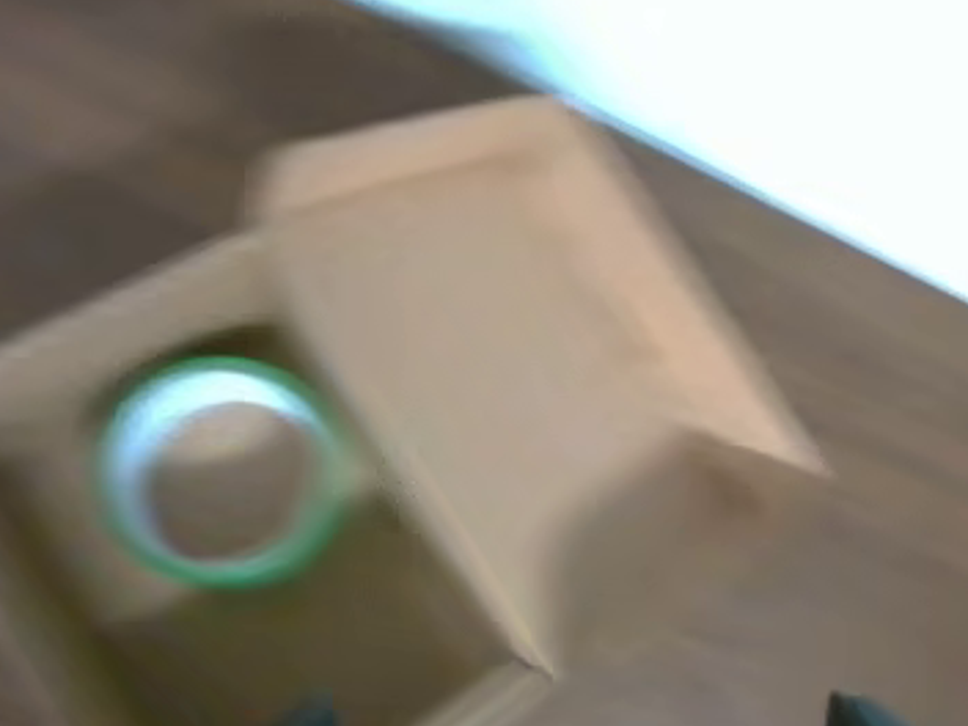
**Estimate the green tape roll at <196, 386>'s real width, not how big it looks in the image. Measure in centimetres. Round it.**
10 cm

